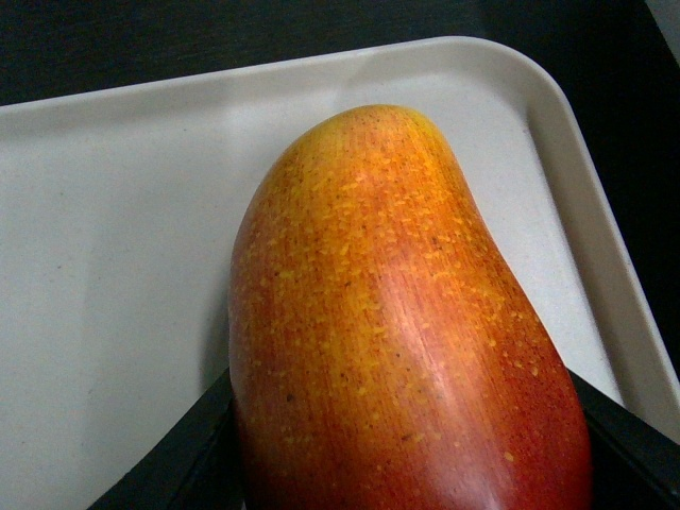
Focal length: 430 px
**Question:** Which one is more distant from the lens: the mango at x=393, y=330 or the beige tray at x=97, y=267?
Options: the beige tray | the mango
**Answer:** the beige tray

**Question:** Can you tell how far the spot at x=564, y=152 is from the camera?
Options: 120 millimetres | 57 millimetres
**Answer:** 120 millimetres

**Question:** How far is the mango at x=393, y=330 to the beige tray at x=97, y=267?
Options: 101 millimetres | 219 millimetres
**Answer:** 101 millimetres

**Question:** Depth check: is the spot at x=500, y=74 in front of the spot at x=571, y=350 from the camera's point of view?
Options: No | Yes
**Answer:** No

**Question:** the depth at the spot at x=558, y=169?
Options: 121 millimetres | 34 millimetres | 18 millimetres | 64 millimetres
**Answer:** 121 millimetres

